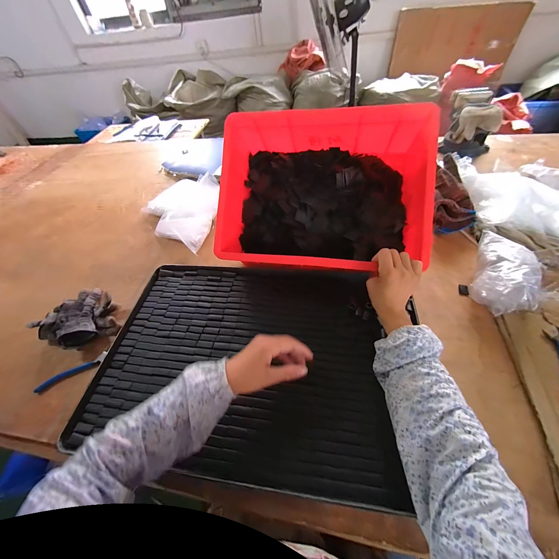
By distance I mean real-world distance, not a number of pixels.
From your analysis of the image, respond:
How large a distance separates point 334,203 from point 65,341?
2.043 ft

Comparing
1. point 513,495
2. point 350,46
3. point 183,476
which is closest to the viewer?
point 513,495

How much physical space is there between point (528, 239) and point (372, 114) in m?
0.474

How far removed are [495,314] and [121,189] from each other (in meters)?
1.192

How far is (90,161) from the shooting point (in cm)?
109.8

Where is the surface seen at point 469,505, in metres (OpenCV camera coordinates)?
(0.188, 0.224, 0.243)

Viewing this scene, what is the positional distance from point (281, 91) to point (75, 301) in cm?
225.0

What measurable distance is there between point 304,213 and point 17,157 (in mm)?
1592

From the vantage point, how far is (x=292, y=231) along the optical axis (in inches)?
21.79

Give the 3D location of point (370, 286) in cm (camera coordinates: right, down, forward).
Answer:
(16.6, 1.3, 44.8)

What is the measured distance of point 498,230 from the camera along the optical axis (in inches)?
24.36

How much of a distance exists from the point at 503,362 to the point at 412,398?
0.218 m

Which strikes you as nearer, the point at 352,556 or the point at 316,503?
the point at 316,503

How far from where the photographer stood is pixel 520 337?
440 mm

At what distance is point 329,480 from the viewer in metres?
0.364

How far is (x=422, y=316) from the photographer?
49.6 centimetres

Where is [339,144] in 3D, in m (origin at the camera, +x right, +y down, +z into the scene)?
(0.135, -0.304, 0.551)

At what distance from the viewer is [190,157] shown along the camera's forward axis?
3.471ft

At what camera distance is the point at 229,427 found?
390 mm

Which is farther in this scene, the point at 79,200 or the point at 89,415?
the point at 79,200

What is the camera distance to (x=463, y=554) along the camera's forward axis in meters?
0.215

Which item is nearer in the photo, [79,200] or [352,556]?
[352,556]

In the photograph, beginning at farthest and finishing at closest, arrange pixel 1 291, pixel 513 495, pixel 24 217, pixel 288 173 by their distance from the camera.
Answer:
pixel 24 217 > pixel 1 291 > pixel 288 173 > pixel 513 495
